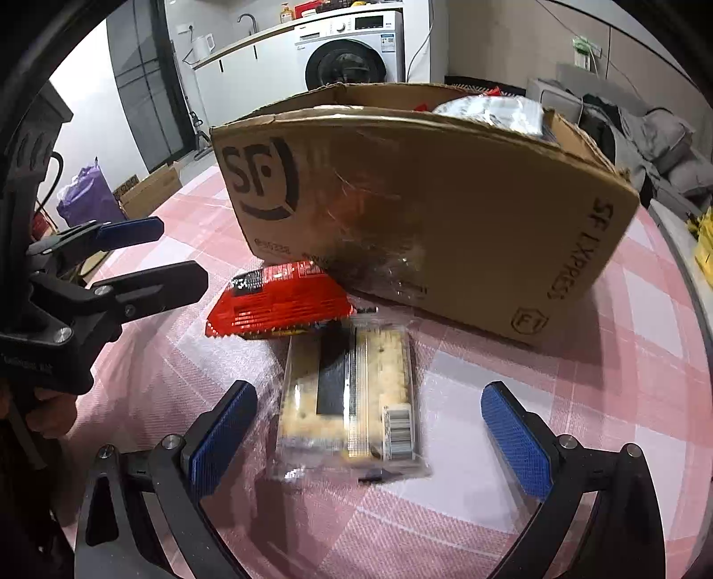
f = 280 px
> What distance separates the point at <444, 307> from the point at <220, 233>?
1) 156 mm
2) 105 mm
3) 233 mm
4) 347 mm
3)
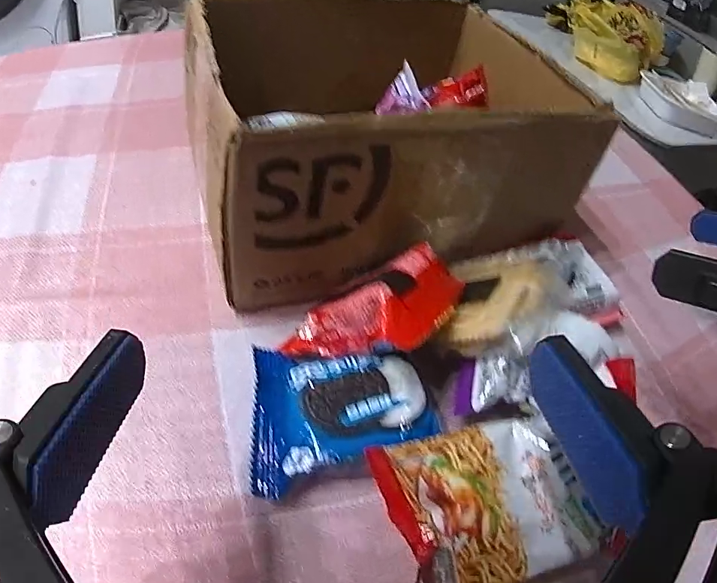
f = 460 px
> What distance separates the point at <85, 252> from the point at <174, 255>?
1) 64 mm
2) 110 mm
1)
